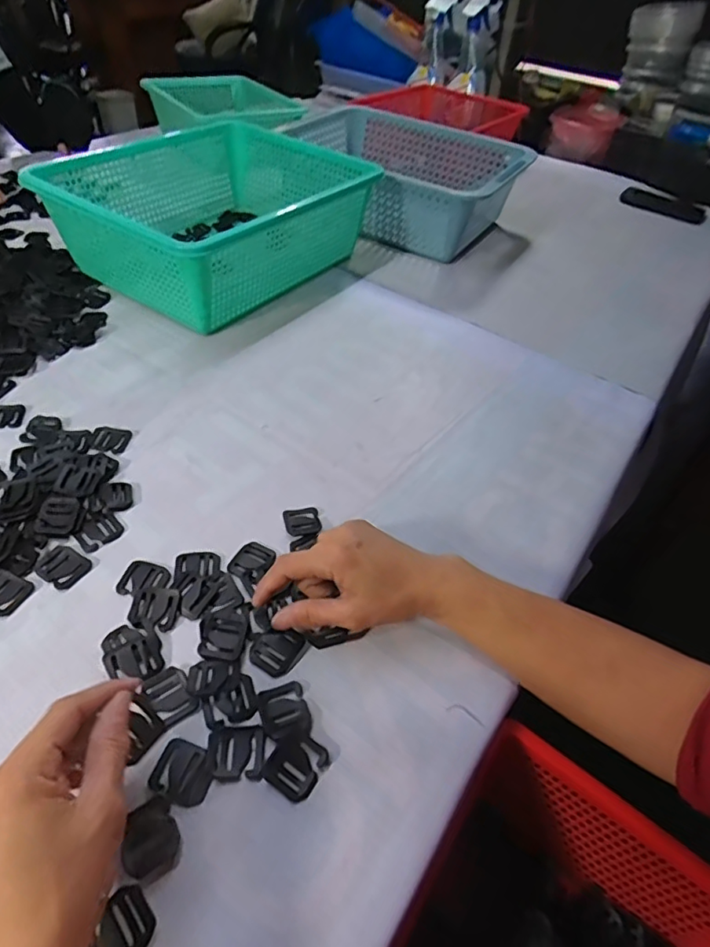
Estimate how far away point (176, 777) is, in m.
0.323
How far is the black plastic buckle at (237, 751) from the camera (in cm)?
33.5
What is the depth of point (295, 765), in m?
0.330
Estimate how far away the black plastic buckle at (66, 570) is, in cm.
42.0
